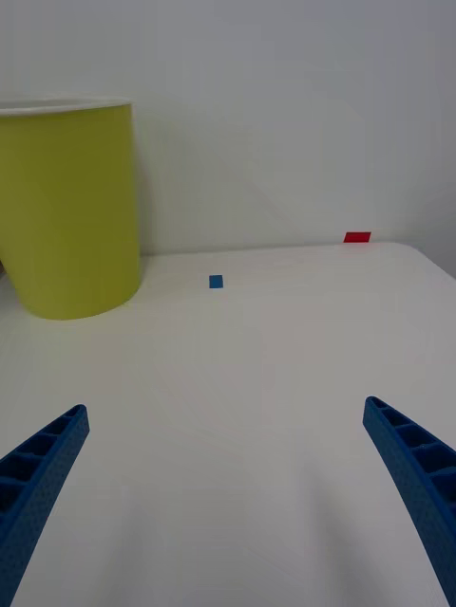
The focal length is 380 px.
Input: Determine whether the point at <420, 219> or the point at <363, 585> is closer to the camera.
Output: The point at <363, 585>.
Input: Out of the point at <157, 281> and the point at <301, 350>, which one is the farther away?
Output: The point at <157, 281>.
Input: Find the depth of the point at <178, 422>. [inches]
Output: Approx. 12.4 inches.
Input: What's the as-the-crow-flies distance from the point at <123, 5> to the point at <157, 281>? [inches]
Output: Approx. 13.3 inches.
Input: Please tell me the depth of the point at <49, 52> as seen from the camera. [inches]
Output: Approx. 18.0 inches.
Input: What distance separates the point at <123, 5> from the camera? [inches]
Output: Approx. 17.2 inches.
